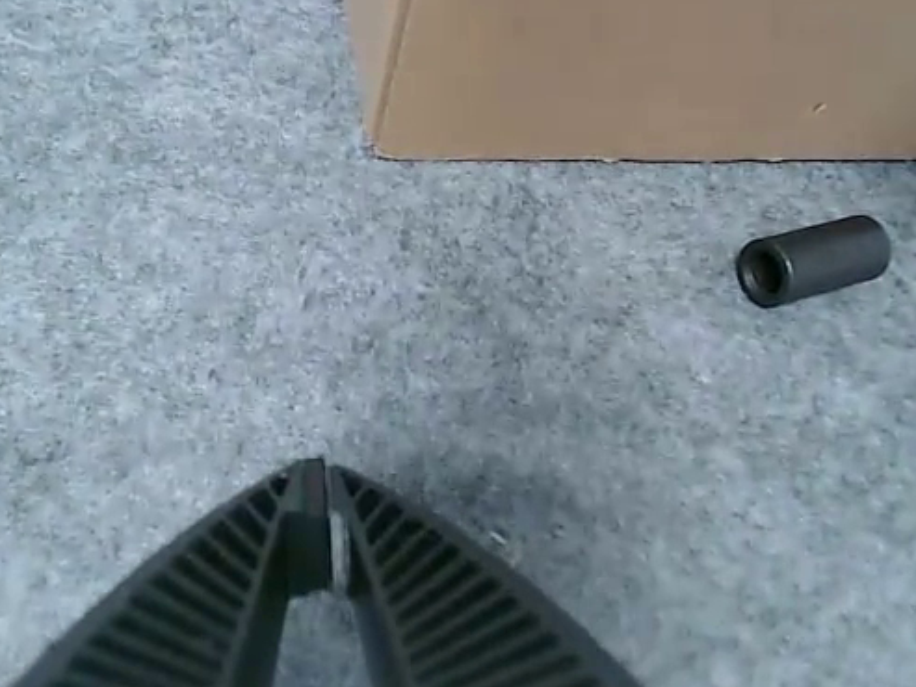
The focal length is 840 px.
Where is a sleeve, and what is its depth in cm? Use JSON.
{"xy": [812, 259], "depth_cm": 21.5}
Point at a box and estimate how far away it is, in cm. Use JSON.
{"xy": [679, 62], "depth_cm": 20.7}
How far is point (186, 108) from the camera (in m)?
0.220
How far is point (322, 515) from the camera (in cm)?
12.1
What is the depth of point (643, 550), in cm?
18.7
